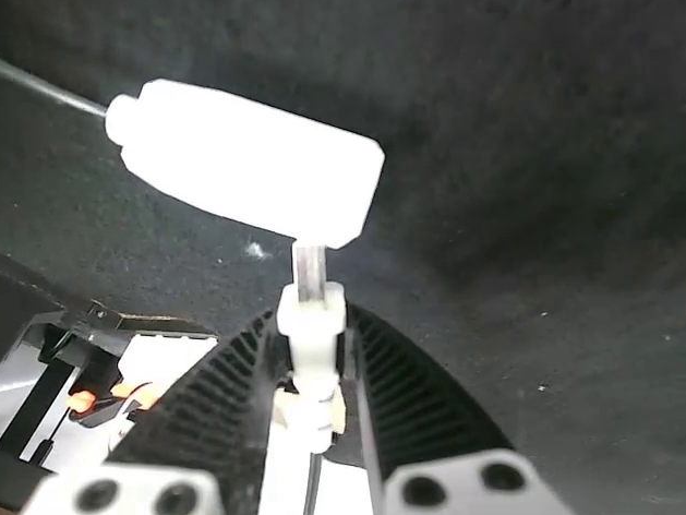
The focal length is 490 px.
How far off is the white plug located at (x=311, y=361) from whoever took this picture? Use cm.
About 12.2 cm.
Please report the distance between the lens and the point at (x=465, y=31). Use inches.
The point at (x=465, y=31) sits about 3.4 in away.
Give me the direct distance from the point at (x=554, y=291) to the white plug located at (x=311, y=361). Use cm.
They're about 6.7 cm apart.
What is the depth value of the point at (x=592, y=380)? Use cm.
Roughly 15.9 cm.
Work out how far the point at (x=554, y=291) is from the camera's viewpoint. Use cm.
Its depth is about 13.2 cm.
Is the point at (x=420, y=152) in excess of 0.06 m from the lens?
yes
